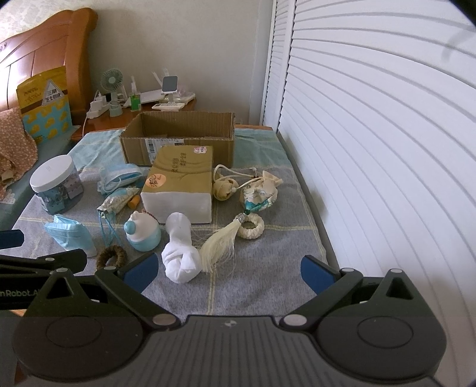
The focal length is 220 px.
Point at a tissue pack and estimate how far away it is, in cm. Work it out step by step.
Position in the image: (177, 184)
Edge pixels: (144, 183), (211, 184)
Span in the image = √((211 − 144)² + (184 − 183)²) = 67 px
Actual span ≈ 9.2 cm
Depth = focal length × actual span ÷ span in the image = 220 × 9.2 ÷ 67 = 30.2 cm
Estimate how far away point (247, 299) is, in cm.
23.4
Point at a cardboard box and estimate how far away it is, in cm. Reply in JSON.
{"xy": [151, 131], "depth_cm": 50.0}
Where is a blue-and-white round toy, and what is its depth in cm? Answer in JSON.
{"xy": [142, 231], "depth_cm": 25.4}
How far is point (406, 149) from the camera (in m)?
0.15
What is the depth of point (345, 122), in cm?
26.7
